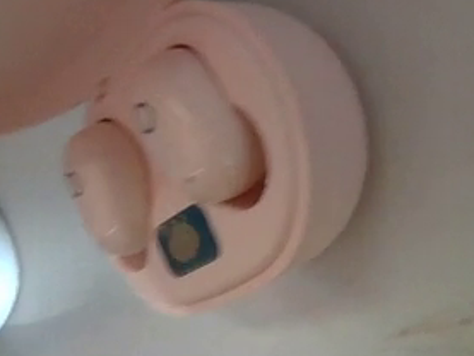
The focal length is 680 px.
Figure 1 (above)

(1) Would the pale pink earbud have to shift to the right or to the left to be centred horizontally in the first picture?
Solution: Right.
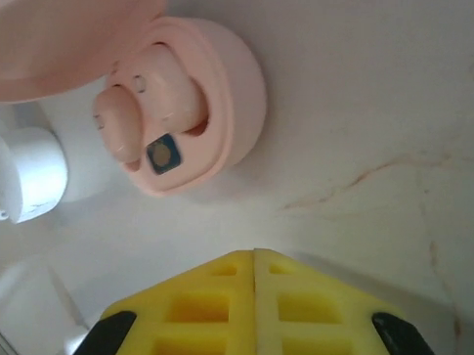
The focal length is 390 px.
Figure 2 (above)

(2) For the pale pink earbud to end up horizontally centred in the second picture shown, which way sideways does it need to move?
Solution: Right.
